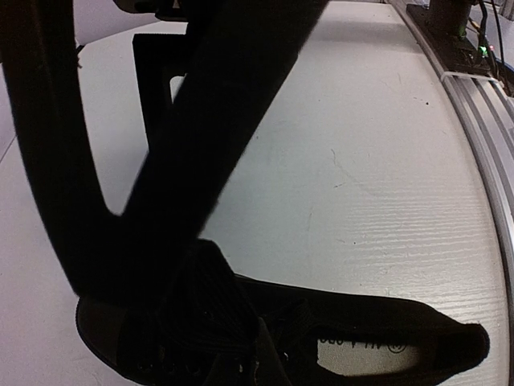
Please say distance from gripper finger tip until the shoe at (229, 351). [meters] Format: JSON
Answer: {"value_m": 0.026}
